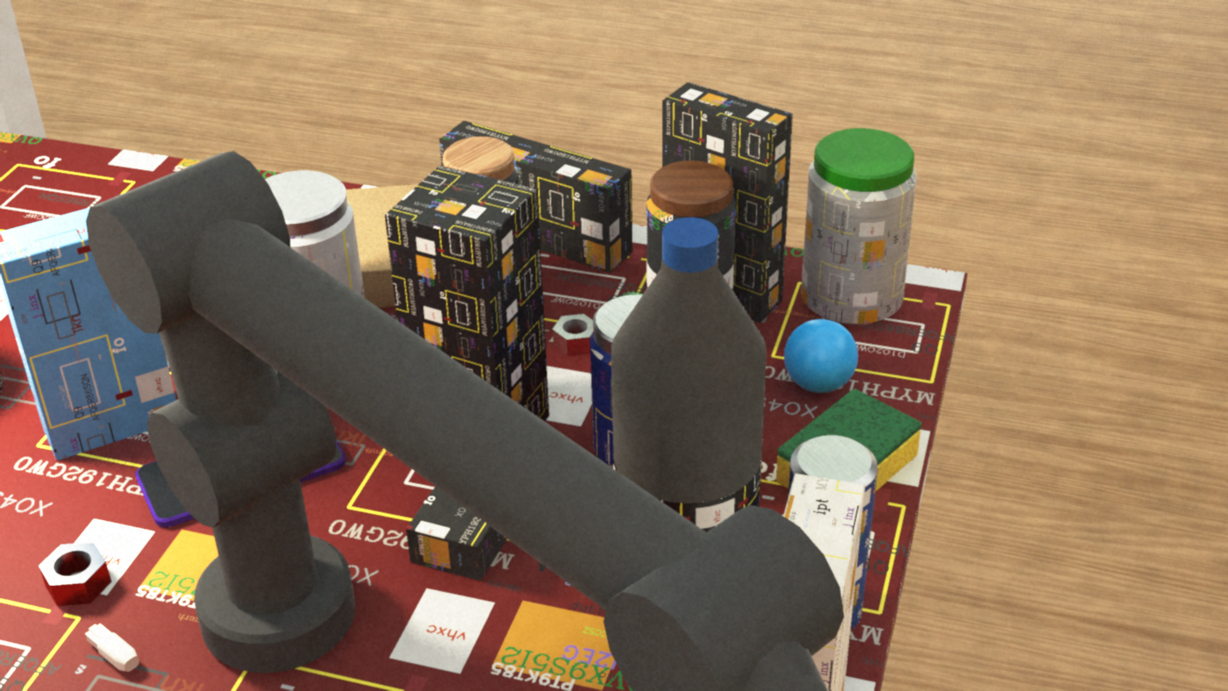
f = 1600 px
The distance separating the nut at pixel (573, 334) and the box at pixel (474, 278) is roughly 0.7 ft.
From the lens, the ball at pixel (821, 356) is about 4.0 ft away.
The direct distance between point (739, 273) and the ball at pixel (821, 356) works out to 0.4 ft.
